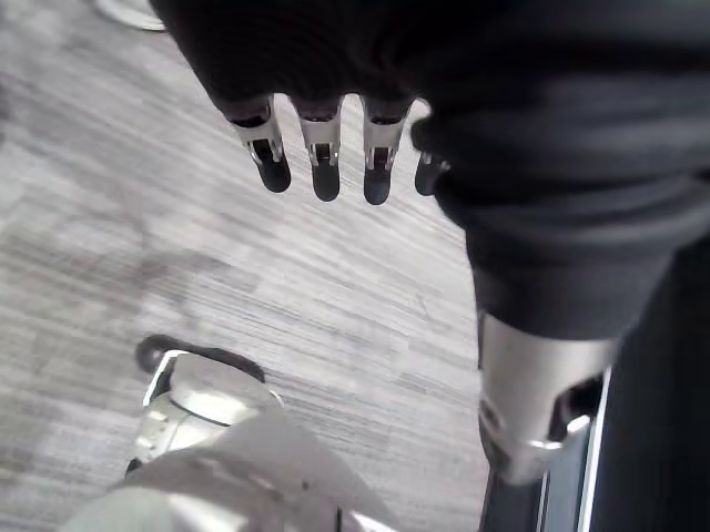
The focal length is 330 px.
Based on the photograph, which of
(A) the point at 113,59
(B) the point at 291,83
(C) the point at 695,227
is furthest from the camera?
(A) the point at 113,59

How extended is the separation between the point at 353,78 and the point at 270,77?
0.074ft

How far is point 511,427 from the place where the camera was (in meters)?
0.09

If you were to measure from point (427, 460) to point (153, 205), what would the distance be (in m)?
0.71

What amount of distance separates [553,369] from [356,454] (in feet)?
2.19

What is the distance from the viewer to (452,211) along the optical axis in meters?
0.07

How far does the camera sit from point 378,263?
69.5cm

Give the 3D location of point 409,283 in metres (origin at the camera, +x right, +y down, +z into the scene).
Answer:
(0.098, 0.015, 0.723)

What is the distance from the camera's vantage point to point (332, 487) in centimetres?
21.9

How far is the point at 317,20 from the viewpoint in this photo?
0.07 m

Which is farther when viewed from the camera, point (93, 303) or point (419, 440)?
point (419, 440)

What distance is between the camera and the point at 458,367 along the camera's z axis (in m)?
0.76

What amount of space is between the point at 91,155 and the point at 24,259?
0.18 m

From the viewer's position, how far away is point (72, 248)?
1.619ft

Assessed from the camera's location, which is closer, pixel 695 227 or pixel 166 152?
pixel 695 227

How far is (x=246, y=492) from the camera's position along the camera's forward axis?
0.17 m

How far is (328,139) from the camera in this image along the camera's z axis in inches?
5.93

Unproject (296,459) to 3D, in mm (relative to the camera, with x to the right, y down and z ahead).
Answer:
(-51, 137, 251)

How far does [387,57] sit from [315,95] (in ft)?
0.12

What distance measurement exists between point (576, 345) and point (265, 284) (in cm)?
57.3

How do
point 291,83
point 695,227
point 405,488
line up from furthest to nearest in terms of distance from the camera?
point 405,488 → point 291,83 → point 695,227

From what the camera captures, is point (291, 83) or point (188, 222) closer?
point (291, 83)

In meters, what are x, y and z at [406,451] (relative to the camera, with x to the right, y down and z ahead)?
(0.087, 0.363, 0.695)
